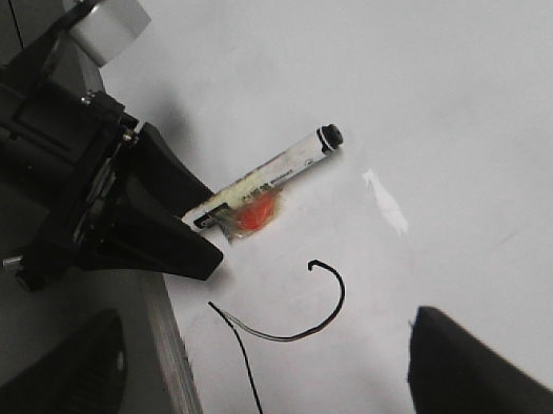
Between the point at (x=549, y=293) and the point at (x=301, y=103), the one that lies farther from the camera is the point at (x=301, y=103).
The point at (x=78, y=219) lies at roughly 23.7 cm from the camera.
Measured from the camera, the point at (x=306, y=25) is 34.9 cm away.
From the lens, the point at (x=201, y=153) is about 37.5 cm away.
